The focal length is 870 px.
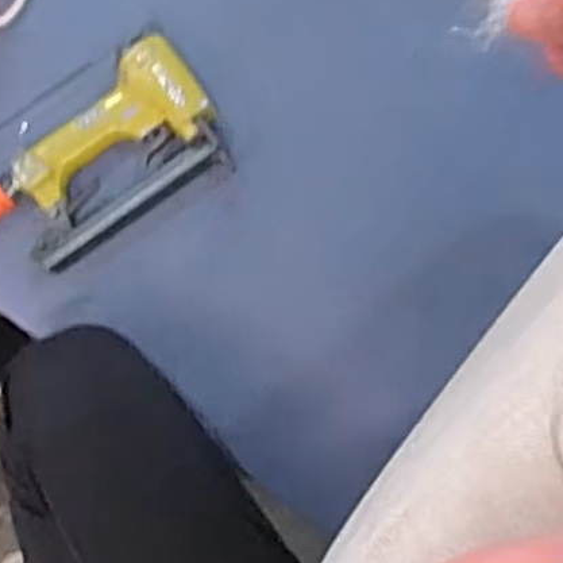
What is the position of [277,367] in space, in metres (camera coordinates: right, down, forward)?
(-0.002, 0.075, 0.757)

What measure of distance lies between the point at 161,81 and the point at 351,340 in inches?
10.81

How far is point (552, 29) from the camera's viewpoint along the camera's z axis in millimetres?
285

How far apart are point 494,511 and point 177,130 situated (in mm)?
570

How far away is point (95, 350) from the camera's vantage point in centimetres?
68.6

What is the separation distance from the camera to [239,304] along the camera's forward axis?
75.4cm

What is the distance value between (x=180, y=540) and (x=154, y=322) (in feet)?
0.605

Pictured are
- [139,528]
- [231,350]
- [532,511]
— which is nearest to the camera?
[532,511]

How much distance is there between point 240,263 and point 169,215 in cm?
7.4

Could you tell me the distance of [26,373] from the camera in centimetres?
67.7

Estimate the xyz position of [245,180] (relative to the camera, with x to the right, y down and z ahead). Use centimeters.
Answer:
(-2.9, -8.7, 76.4)

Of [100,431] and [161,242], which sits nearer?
[100,431]

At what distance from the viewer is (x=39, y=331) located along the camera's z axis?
770mm

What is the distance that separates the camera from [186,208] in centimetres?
76.5

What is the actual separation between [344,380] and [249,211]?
0.169 metres

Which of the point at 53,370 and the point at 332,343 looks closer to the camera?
the point at 53,370

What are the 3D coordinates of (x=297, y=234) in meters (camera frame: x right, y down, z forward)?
(0.016, -0.041, 0.761)

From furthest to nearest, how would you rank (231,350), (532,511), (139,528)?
1. (231,350)
2. (139,528)
3. (532,511)

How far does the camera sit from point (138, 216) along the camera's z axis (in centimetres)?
77.1

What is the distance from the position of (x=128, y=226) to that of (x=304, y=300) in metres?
0.162

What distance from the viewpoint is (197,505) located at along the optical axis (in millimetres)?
677

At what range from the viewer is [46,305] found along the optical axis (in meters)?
0.771

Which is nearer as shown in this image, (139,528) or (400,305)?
(139,528)
